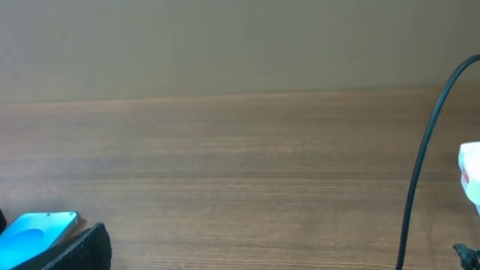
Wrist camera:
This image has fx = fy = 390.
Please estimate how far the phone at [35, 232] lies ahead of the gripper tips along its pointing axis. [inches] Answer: 8.3 inches
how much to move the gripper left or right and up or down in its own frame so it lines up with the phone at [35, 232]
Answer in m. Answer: left: 0.253 metres / down: 0.193 metres
